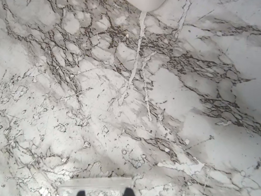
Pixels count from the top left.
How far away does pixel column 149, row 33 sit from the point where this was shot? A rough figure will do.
About 26 cm
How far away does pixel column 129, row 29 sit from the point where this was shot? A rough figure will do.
About 26 cm
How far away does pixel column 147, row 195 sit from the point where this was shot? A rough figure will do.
About 23 cm
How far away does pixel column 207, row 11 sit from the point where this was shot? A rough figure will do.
About 26 cm
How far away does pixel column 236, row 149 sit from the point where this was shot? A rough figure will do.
About 24 cm
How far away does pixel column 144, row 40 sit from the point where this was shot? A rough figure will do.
About 26 cm
